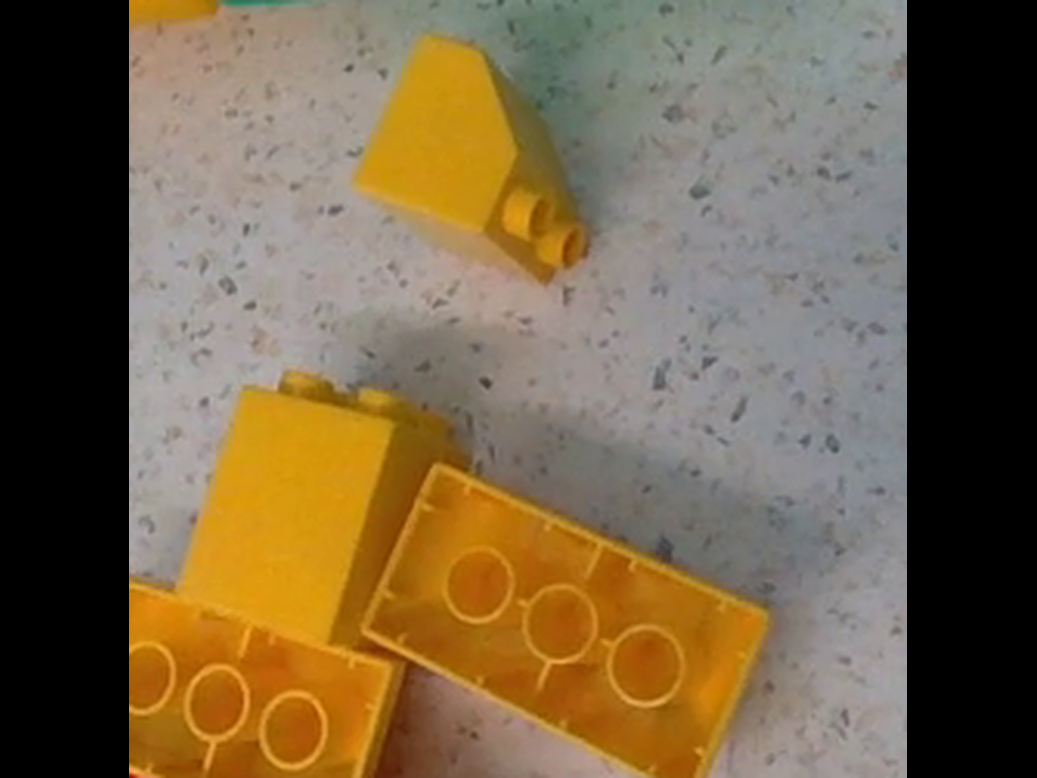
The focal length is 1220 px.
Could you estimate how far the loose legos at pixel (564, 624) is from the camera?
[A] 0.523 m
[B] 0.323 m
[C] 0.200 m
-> C
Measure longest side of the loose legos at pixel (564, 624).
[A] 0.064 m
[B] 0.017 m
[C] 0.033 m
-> A
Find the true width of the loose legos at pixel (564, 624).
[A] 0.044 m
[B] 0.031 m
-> B
